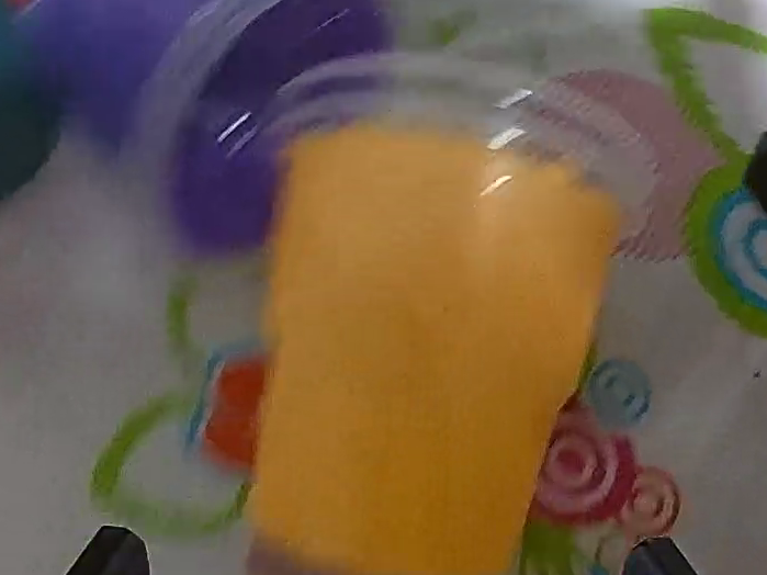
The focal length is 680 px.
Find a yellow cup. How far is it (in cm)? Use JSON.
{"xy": [442, 244], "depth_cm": 10.0}
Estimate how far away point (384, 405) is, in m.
0.104
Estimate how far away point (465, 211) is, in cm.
9.9
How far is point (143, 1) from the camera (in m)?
0.124
